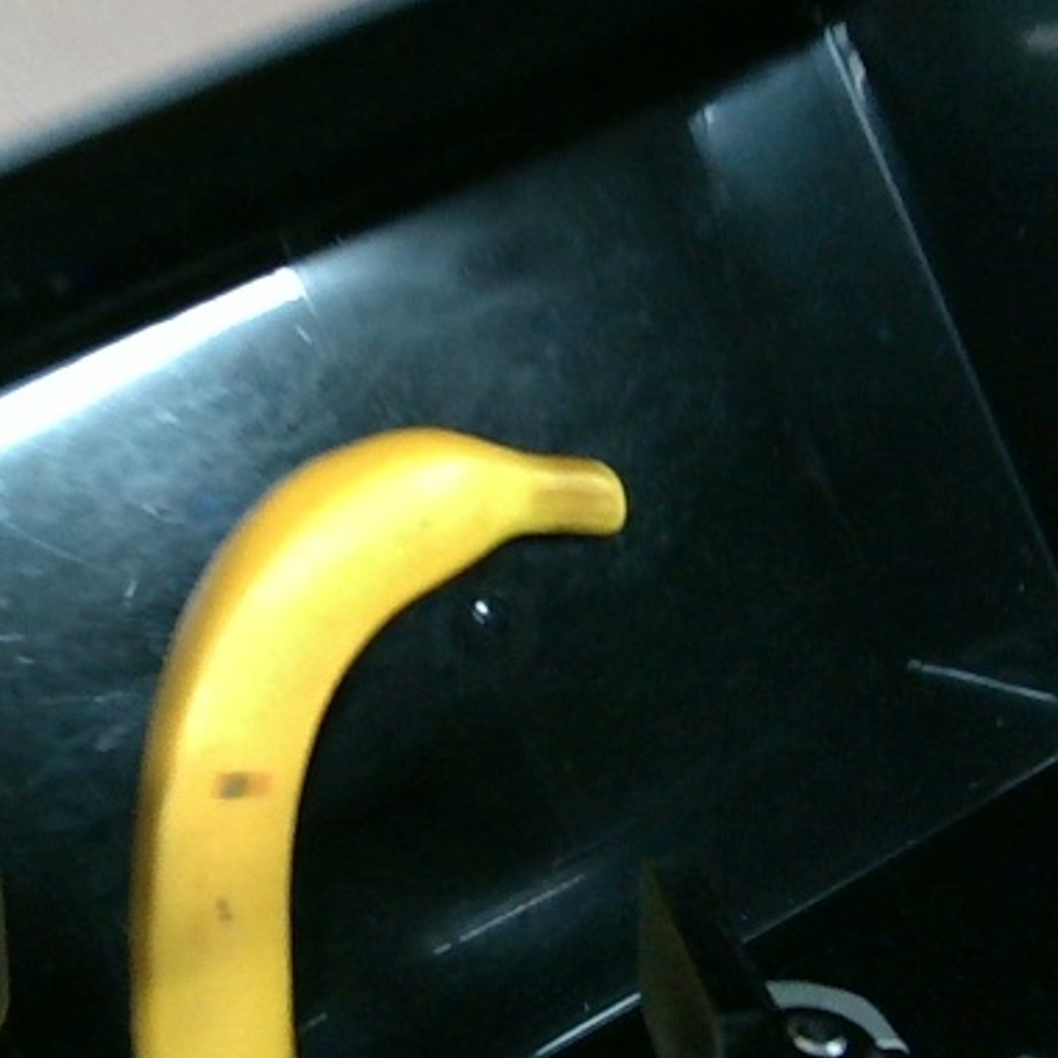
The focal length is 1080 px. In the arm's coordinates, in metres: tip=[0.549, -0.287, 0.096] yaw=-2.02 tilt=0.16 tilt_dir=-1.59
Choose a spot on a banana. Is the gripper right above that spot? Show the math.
Banana: at (263, 747)
Going straight down, the gripper lands at: (302, 765)
Error right in the picture ≈ -0.008 m
Error up in the picture ≈ 0.005 m
Picture right, in the arm's axes = (cos(yaw), sin(yaw)) = (cos(-2.02), sin(-2.02)) = (-0.434, -0.901)
Picture up, in the arm's axes = (-sin(yaw), cos(yaw)) = (0.901, -0.434)
Move = error right × picture right + error up × picture up = -0.008 × (-0.434, -0.901) + 0.005 × (0.901, -0.434) = (0.008, 0.005) m
Goal = tip + move = (0.549, -0.287) + (0.008, 0.005) = (0.557, -0.282) m
Distance to move = √(0.008² + 0.005²) = 0.009 m
Lined up (within 0.02 m)? 0.009 < 0.02, so yes
